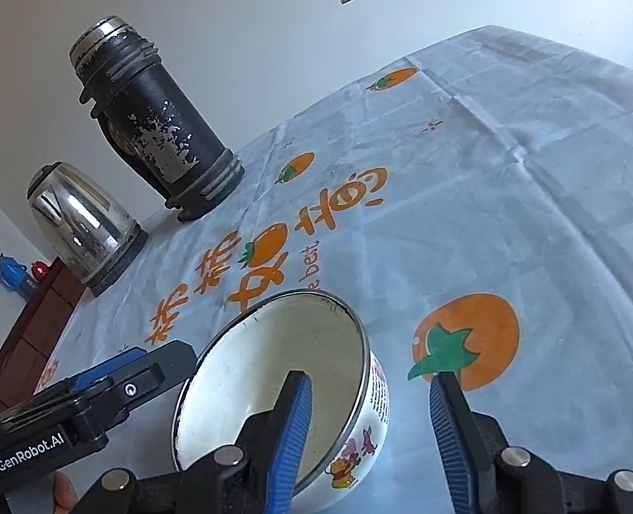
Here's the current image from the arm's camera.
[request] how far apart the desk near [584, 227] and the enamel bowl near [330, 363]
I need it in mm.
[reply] 150 mm.
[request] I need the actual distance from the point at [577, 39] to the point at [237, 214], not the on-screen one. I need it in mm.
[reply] 1863 mm.
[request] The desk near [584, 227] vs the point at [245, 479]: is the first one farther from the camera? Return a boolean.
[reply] True
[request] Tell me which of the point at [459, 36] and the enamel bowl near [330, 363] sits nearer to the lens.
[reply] The enamel bowl near [330, 363].
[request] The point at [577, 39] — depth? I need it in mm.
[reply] 1320 mm.
